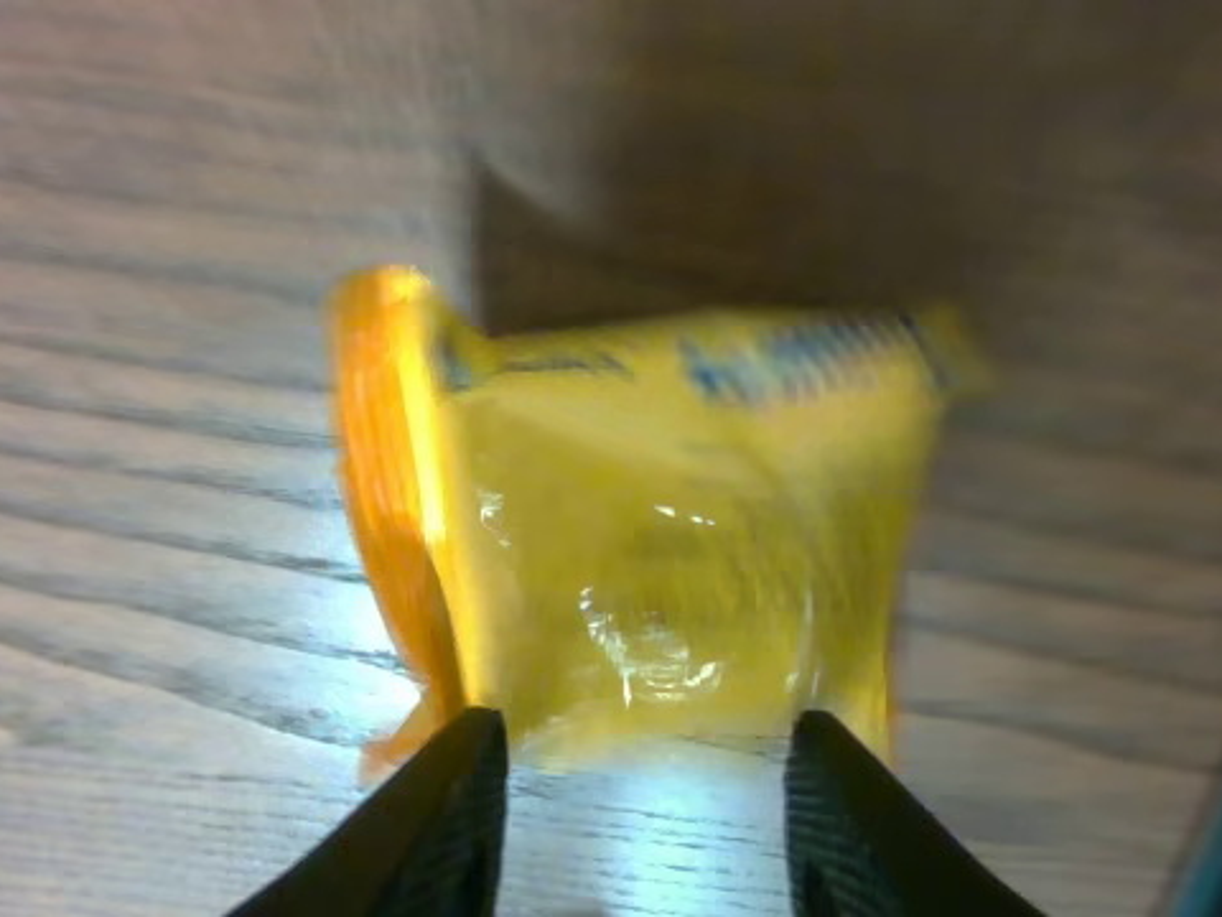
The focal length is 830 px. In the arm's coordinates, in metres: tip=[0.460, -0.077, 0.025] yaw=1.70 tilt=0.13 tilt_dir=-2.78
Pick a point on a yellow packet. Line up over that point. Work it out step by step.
Yellow packet: at (630, 485)
Going straight down, the gripper lands at: (638, 646)
Offset right in the image ≈ -0.002 m
Offset up in the image ≈ 0.024 m
Image right, in the arm's axes = (cos(yaw), sin(yaw)) = (cos(1.70), sin(1.70)) = (-0.129, 0.992)
Image up, in the arm's axes = (-sin(yaw), cos(yaw)) = (-0.992, -0.129)
Move = offset right × image right + offset up × image up = -0.002 × (-0.129, 0.992) + 0.024 × (-0.992, -0.129) = (-0.024, -0.005) m
New position = tip + move = (0.460, -0.077) + (-0.024, -0.005) = (0.436, -0.082) m
Distance to move = √((-0.024)² + (-0.005)²) = 0.025 m
Lined up before the move (within 0.02 m)? 0.025 ≥ 0.02, so no
